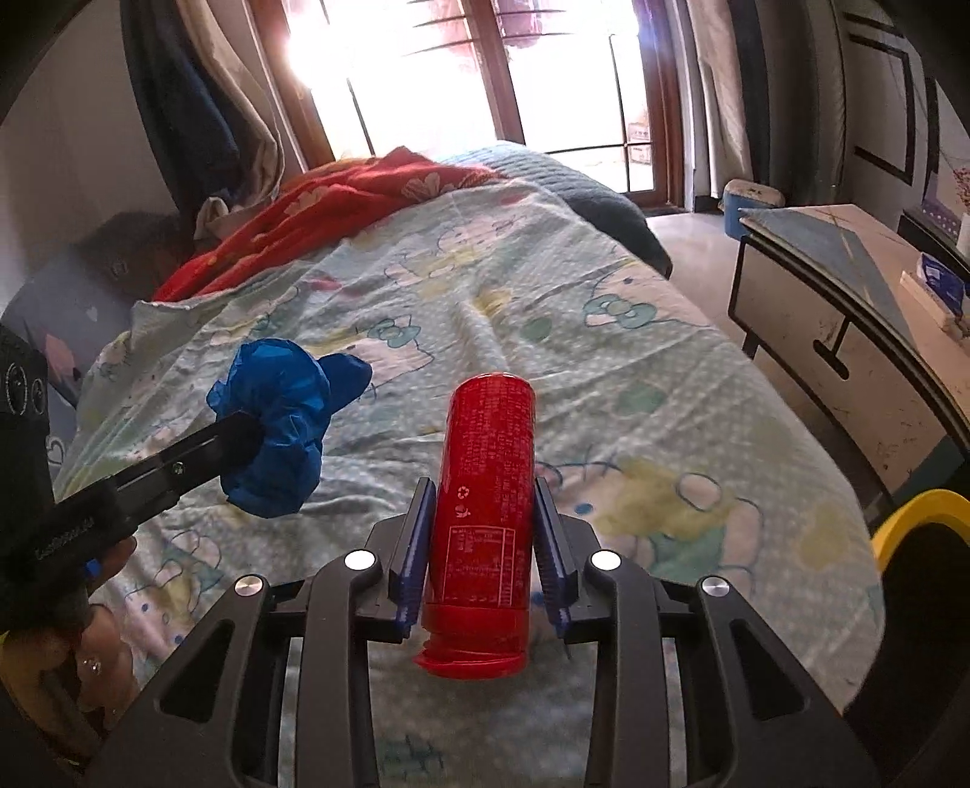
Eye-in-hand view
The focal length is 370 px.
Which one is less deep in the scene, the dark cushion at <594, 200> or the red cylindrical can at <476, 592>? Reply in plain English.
In this photo, of the dark cushion at <594, 200> and the red cylindrical can at <476, 592>, the one closer to the camera is the red cylindrical can.
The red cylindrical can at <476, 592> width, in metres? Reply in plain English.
A grasp on the red cylindrical can at <476, 592> requires a jaw opening of about 0.027m.
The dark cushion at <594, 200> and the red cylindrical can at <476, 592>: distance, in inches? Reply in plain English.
Straight-line distance, the dark cushion at <594, 200> to the red cylindrical can at <476, 592>: 28.3in.
